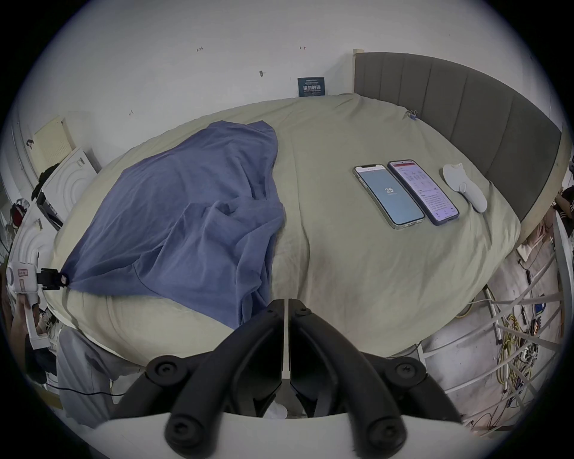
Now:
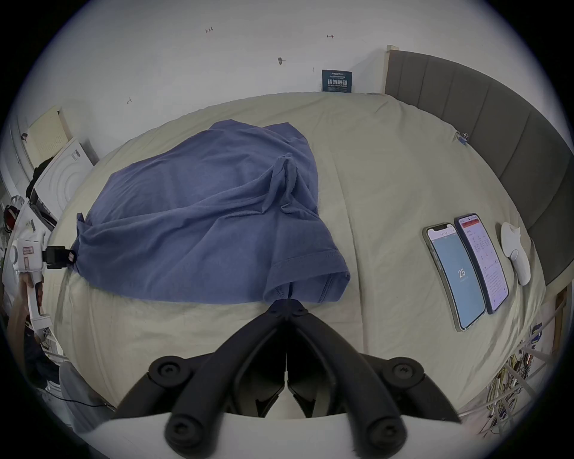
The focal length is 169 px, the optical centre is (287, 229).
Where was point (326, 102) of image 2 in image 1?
[297, 104]
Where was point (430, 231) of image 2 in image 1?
[358, 168]
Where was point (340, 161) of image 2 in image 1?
[295, 138]
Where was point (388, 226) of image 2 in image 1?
[322, 166]
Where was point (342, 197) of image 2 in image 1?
[292, 156]
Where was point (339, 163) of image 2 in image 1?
[294, 140]
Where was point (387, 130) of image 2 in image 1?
[339, 117]
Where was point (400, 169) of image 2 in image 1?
[341, 138]
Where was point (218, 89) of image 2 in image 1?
[210, 101]
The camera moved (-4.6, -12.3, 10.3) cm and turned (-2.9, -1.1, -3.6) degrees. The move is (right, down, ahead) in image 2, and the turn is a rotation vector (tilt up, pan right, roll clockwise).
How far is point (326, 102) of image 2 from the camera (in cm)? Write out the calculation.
Same point in image 1: (297, 104)
Lens distortion: too large to triangulate
Estimated depth ~ 46.3 cm
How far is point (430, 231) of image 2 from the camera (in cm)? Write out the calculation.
Same point in image 1: (358, 168)
Lens distortion: too large to triangulate
Estimated depth ~ 17.3 cm
